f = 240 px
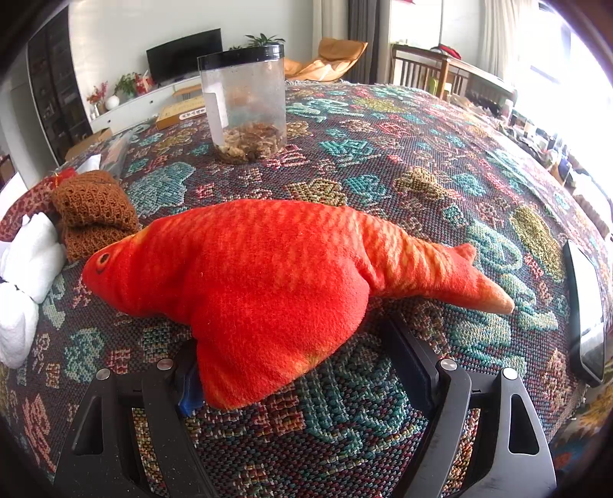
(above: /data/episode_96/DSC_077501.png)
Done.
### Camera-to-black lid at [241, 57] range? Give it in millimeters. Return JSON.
{"result_mm": 144}

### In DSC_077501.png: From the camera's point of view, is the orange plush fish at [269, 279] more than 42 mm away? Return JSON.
{"result": true}

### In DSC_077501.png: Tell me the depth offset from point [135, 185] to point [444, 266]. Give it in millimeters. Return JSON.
{"result_mm": -124}

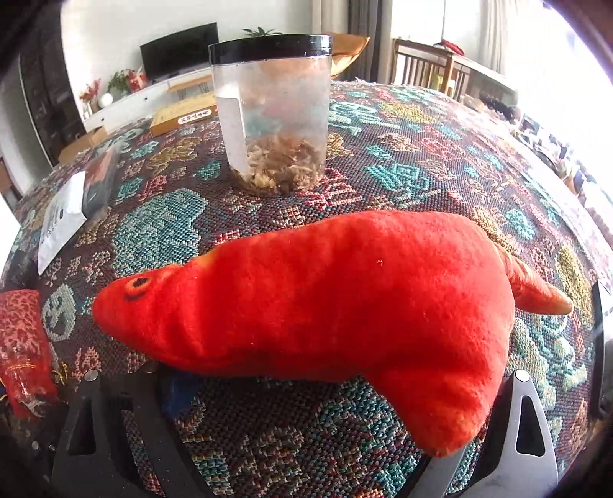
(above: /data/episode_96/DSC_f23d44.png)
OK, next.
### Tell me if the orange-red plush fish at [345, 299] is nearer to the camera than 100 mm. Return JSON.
{"result": true}

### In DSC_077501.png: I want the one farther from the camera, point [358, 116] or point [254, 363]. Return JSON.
{"result": "point [358, 116]"}

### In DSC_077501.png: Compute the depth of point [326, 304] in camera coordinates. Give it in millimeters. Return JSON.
{"result_mm": 73}

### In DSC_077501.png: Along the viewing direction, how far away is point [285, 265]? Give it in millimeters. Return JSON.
{"result_mm": 76}

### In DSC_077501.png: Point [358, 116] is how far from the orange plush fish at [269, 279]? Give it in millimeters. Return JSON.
{"result_mm": 346}

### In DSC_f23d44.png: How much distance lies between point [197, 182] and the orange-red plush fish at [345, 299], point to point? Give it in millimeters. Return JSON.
{"result_mm": 193}

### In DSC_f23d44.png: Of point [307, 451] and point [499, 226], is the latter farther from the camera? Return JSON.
{"result": true}

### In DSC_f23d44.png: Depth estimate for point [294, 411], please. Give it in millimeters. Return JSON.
{"result_mm": 92}

